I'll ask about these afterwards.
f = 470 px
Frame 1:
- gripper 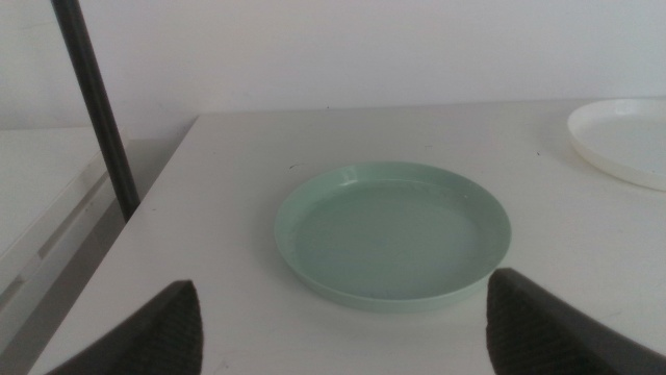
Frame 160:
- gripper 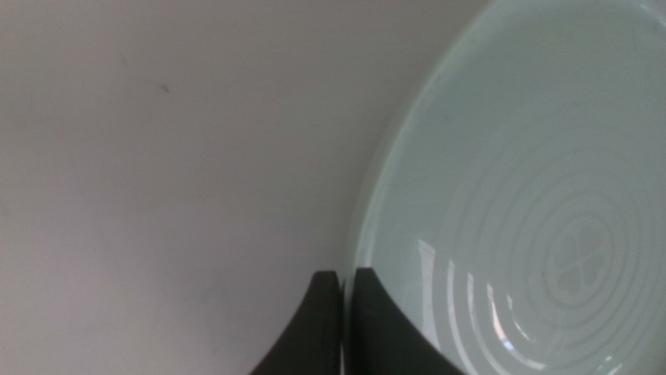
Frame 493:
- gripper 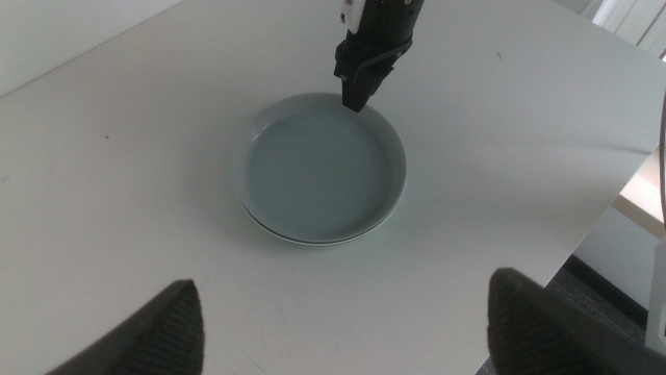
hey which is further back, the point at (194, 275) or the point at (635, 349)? the point at (194, 275)
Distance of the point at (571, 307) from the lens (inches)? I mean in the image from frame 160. 6.0 inches
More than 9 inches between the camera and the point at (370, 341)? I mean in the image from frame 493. yep
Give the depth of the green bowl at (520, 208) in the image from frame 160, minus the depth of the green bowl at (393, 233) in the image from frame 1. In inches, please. -10.2 inches
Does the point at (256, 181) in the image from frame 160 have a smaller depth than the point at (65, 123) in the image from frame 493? yep
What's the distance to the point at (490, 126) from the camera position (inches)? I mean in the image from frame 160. 5.4 inches
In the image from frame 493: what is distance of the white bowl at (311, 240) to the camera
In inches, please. 18.5 inches
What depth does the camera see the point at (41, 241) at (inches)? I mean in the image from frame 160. 5.0 inches
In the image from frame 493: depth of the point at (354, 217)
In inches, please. 19.6 inches
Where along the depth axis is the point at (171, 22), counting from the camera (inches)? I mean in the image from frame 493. 26.9 inches
